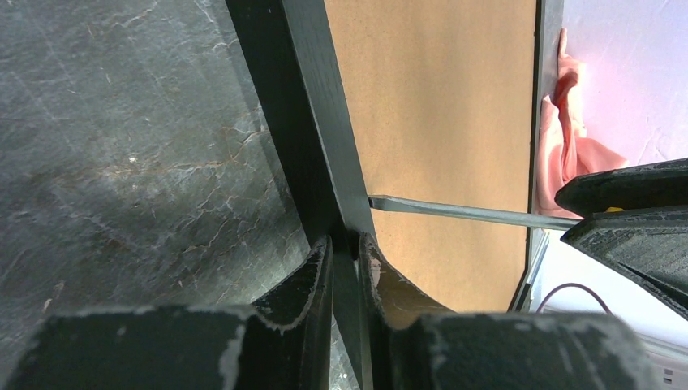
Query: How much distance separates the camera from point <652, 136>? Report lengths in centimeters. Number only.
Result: 59.3
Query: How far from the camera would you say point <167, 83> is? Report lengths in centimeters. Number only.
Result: 10.1
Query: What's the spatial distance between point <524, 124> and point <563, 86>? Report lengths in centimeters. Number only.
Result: 22.7
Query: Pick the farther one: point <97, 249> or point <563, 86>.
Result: point <563, 86>
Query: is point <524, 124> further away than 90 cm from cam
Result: No
